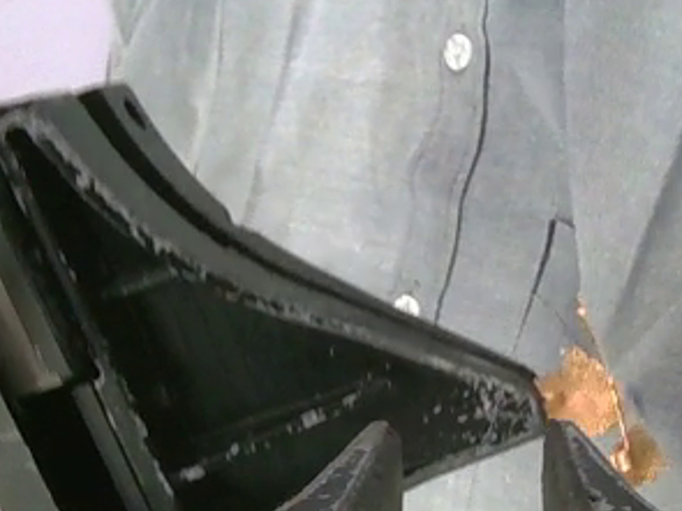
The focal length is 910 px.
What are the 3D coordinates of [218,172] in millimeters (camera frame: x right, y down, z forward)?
(-58, -40, 466)

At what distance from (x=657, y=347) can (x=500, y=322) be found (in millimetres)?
77

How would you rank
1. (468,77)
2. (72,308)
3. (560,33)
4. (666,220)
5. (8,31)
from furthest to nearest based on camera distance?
(8,31), (468,77), (560,33), (666,220), (72,308)

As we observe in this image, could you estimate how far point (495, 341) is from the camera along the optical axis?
0.889 feet

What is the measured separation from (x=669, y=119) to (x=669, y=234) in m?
0.031

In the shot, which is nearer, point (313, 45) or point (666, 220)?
point (666, 220)

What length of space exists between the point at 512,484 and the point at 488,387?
0.247 ft

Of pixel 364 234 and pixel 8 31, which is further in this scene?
pixel 8 31

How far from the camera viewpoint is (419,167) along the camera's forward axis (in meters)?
0.318

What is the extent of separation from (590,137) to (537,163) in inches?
1.19

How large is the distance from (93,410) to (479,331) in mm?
133

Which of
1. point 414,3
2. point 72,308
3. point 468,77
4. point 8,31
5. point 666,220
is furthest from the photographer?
point 8,31

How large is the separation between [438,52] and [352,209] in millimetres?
72

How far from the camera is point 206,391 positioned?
0.630ft

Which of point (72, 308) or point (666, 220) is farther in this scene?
point (666, 220)

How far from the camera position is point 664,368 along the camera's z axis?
0.638ft

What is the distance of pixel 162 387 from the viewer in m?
0.188

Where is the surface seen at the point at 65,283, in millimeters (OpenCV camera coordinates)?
(-50, 5, 177)

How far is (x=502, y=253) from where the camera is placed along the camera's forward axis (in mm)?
273

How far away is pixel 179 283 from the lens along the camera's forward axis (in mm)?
184

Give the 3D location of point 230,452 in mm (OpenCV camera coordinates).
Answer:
(-22, 41, 192)

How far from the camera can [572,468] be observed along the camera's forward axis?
0.371ft

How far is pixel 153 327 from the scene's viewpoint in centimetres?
18.7
